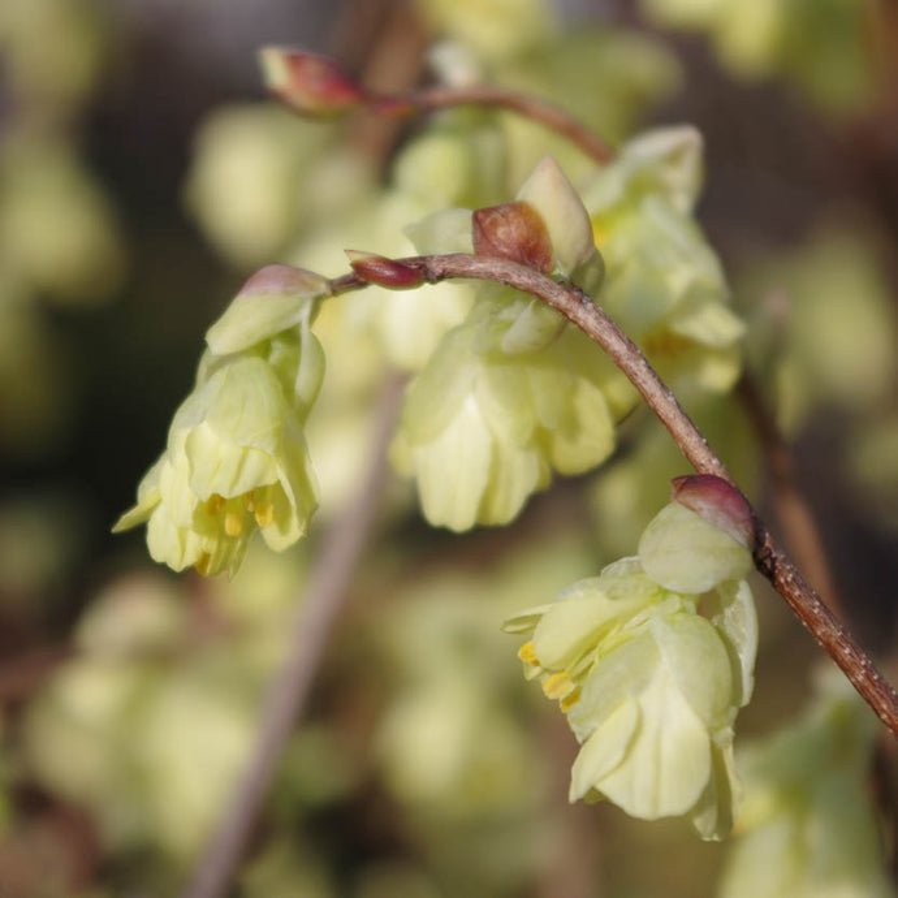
the hanging flower cluster at x=656, y=661 span across - 0.012m
required jaw opening for the green tinted flower at x=510, y=381 - 0.011m
the green tinted flower at x=510, y=381 size along longest axis - 0.020m
the hanging flower cluster at x=656, y=661 depth (from camera) - 0.100m
the brown bud scale at x=514, y=236 depth value - 0.104m
